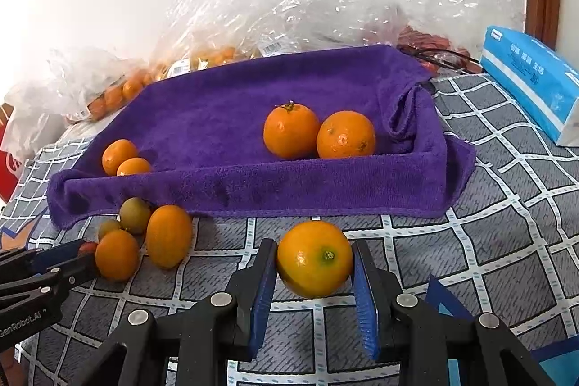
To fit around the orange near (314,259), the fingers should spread 30 mm.
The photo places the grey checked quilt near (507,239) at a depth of 124 mm.
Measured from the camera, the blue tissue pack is 211 mm away.
